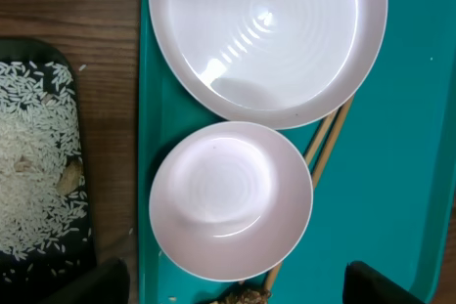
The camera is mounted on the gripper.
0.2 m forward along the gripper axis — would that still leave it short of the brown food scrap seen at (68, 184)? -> No
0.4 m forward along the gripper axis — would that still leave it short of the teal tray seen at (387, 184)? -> No
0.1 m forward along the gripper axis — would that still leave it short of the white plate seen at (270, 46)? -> Yes
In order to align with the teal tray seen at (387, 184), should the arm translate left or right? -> Right
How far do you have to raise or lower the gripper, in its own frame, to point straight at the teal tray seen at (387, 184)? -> Down 0.09 m
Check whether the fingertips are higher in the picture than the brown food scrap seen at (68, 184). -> No
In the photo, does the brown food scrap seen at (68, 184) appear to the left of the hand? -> Yes
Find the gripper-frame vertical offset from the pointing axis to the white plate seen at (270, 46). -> Up 0.04 m
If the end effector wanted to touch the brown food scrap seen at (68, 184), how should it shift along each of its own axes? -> Left 0.13 m / down 0.05 m / forward 0.14 m
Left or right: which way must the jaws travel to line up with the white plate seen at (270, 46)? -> Right
